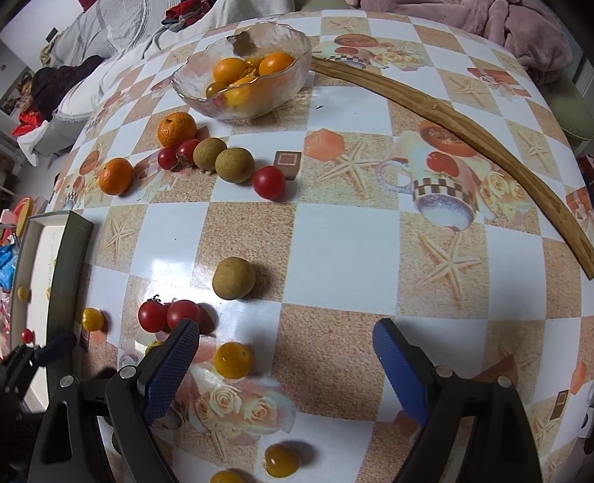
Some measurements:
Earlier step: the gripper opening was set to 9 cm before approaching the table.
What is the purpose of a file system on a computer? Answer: A file system organises how data is stored, named and retrieved on a storage device.
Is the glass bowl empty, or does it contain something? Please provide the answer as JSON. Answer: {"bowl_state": "contains fruit"}
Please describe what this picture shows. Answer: The picture shows a robotic gripper above a table with a checked, printed covering, on which small round fruits, a glass bowl and a wooden stick are placed.
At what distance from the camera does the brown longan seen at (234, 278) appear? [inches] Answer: 5.0
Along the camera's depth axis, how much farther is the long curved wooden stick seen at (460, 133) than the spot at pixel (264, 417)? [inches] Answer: 1.1
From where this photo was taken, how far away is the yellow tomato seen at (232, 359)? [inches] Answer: 4.5
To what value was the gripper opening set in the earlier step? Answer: The gripper opening was set to 9 cm.
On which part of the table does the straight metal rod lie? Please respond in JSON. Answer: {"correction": "The rod is not straight metal; it is a curved wooden stick.", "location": "far right part of the table"}
